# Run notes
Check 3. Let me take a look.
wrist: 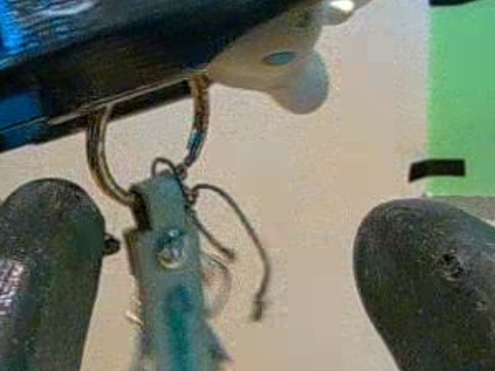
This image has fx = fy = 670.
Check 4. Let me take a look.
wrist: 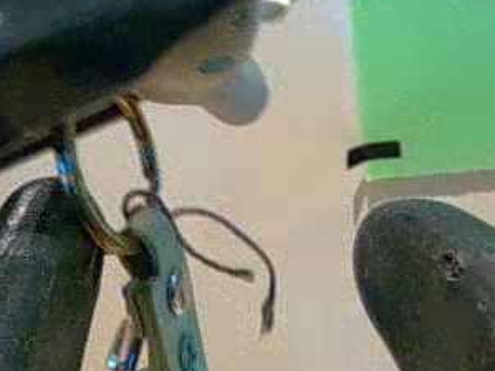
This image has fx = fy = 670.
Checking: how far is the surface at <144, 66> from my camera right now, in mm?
75
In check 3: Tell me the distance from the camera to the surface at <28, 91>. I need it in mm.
89
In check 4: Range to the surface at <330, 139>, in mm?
561
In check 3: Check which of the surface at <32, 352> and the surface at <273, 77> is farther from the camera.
surface at <273, 77>
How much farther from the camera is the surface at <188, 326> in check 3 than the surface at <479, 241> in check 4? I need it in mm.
43
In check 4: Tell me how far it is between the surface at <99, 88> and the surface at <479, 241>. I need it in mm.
47
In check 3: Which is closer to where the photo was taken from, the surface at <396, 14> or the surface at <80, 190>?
surface at <80, 190>
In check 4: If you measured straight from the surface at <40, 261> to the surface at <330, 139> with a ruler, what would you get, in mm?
497
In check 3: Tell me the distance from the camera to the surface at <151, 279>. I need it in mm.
120
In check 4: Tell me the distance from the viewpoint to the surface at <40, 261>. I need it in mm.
75
